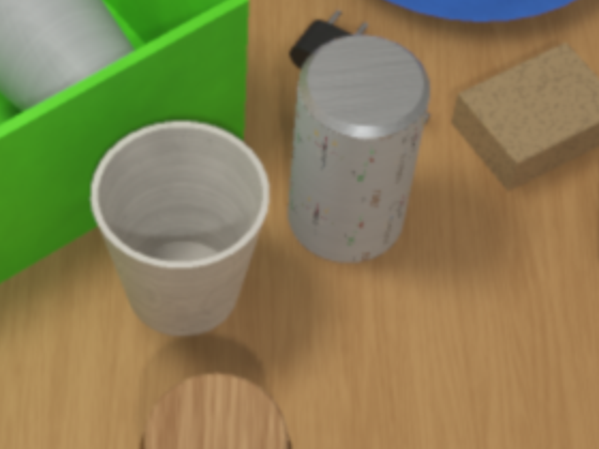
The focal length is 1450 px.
Tell me how far into the scene the surface at (311, 204) sits, measured from the camera.
A. 36.3cm B. 78.4cm

B

Depth check: is the surface at (200, 204) in front of the surface at (300, 20) from the camera's point of view?
A. No B. Yes

B

What distance is there between the surface at (418, 287) and the cup at (180, 219)?
A. 3.9cm B. 2.1cm C. 13.7cm D. 7.3cm

C

How far is the cup at (180, 219) from me, looking through this camera?
A. 80.5cm B. 7.7cm C. 36.8cm D. 16.8cm

A

Tell me how far into the scene the surface at (418, 287) sits, measured from the camera.
A. 143.9cm B. 81.5cm C. 46.1cm D. 254.2cm

B

Work out how far the surface at (379, 296) is from the camera's viewpoint.
A. 254.1cm B. 450.1cm C. 143.5cm D. 81.0cm

D

Depth reading at the surface at (13, 78)?
A. 80.4cm B. 56.6cm

A

What's the straight distance from the surface at (300, 20) over to the surface at (159, 242)?
A. 10.2cm B. 19.1cm

B

